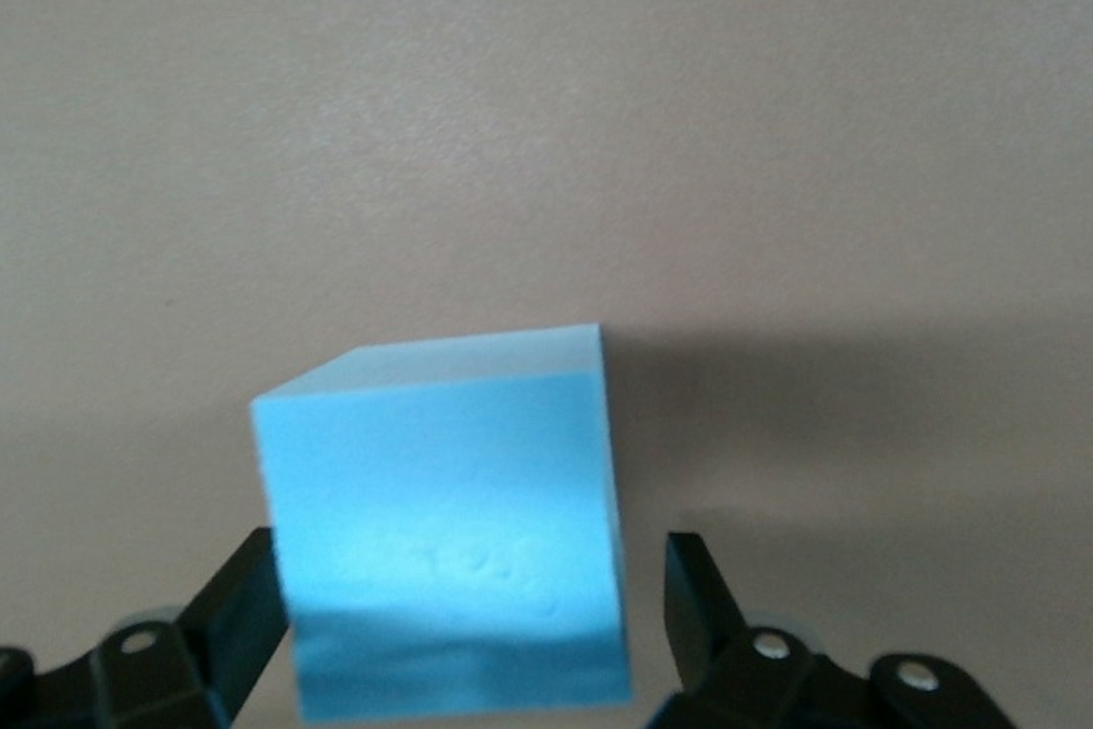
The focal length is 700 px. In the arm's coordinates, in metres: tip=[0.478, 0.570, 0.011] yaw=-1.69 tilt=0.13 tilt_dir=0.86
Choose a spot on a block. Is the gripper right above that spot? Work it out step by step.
Block: pixel (446, 548)
Going straight down, the gripper lands at: (484, 552)
Gap right in the picture ≈ 0.001 m
Gap up in the picture ≈ 0.019 m
Picture right, in the arm's axes = (cos(yaw), sin(yaw)) = (cos(-1.69), sin(-1.69)) = (-0.119, -0.993)
Picture up, in the arm's axes = (-sin(yaw), cos(yaw)) = (0.993, -0.119)
Move = gap right * picture right + gap up * picture up = 0.001 * (-0.119, -0.993) + 0.019 * (0.993, -0.119) = (0.019, -0.003) m
Target = tip + move = (0.478, 0.570) + (0.019, -0.003) = (0.497, 0.567) m
Distance to move = sqrt(0.019^2 + (-0.003)^2) = 0.019 m
Lined up (within 0.02 m)? 0.019 < 0.02, so yes
